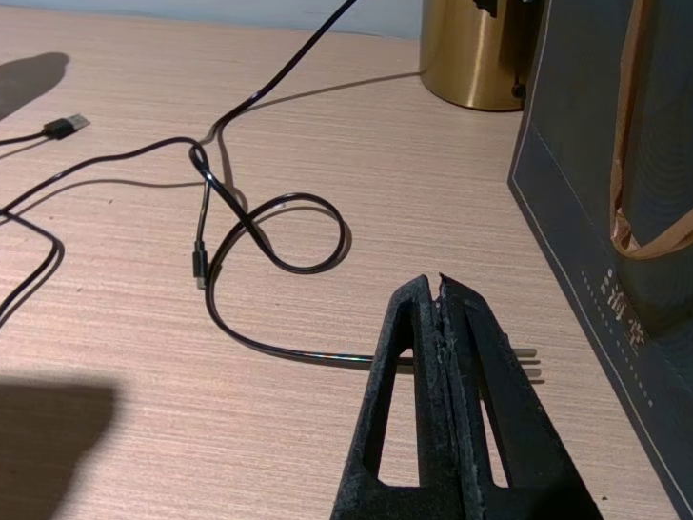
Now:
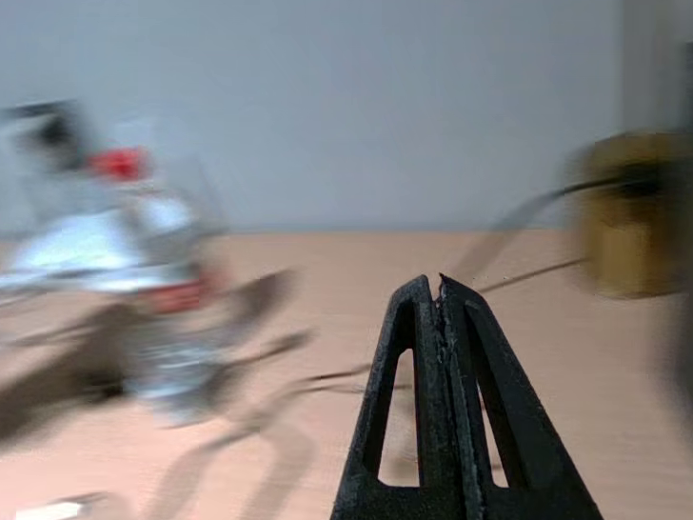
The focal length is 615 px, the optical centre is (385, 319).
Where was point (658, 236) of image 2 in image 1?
[505, 36]
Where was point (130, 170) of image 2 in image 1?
out of view
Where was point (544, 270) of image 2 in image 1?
[377, 79]
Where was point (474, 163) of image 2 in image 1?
out of view
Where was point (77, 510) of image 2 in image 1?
out of view
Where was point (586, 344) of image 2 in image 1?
[419, 151]
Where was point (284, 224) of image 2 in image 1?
[59, 3]
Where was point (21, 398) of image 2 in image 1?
out of view
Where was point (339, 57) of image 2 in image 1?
out of view
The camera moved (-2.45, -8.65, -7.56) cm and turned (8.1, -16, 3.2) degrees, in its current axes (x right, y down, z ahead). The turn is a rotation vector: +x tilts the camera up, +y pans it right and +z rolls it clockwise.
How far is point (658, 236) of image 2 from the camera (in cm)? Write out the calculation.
Same point in image 1: (505, 36)
Lens distortion: small
Without the rotation = (505, 36) rotated by (-8.1, 16, -3.2) degrees = (671, 104)
Shift in y = 104 - 236 = -132 px
Pixels from centre = 104 - 319 = -215 px
Depth = (focal length * move down - pixels from centre * move ahead) / shift = (615 * (-8.65) - (-215) * (-7.56)) / (-132) = (-5319.75 - 1625.4) / (-132) = -6945.15 / (-132) = 52.6 cm
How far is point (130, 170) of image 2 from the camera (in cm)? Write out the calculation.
Same point in image 1: out of view, so can't triangulate
Depth by eye ~ 51.4 cm
